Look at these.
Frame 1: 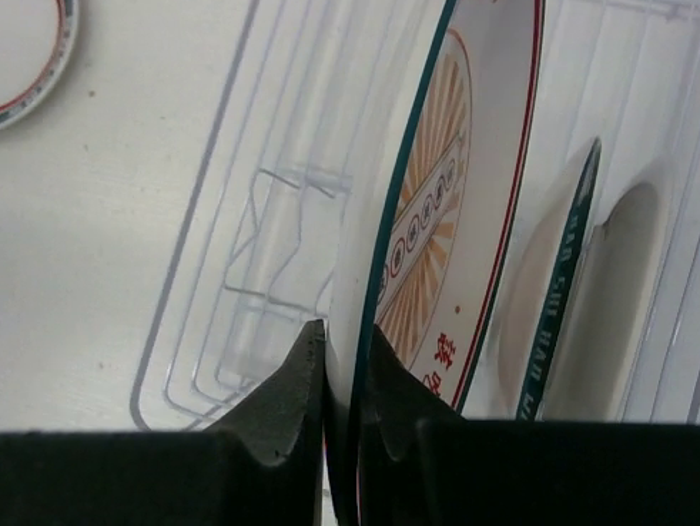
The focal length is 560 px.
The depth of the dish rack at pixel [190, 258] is 44.7 centimeters.
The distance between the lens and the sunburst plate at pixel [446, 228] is 20.0 centimeters.
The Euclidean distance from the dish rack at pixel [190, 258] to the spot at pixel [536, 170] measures 27.5 centimeters.
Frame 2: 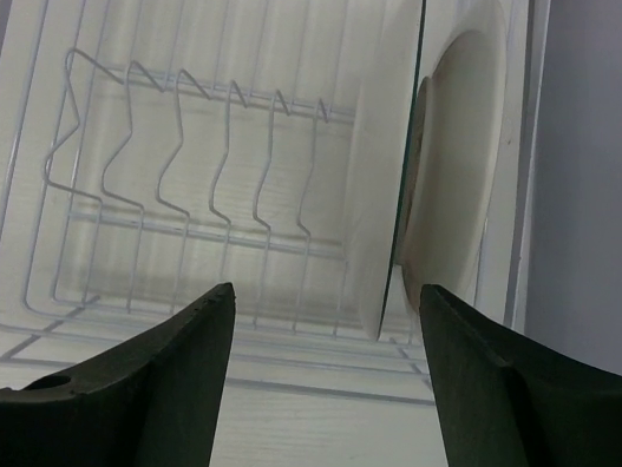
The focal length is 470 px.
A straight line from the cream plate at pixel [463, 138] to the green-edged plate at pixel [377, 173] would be 3.5 centimeters long.
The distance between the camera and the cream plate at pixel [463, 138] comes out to 17.4 centimeters.
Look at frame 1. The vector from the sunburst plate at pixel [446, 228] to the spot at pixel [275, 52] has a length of 30.7 centimeters.
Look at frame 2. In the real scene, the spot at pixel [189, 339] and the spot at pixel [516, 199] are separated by 35.8 centimeters, point to point.
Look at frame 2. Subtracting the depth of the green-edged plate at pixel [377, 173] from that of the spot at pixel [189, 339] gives -7.7 centimeters.
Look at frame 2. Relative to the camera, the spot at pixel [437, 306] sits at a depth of 12.7 centimeters.
